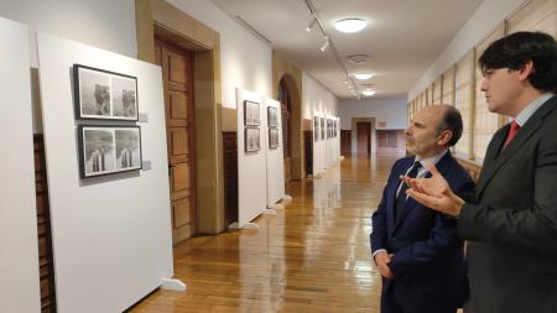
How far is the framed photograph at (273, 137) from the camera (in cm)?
742.0
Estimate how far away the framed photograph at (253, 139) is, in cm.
620.7
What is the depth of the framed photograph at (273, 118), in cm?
740.0
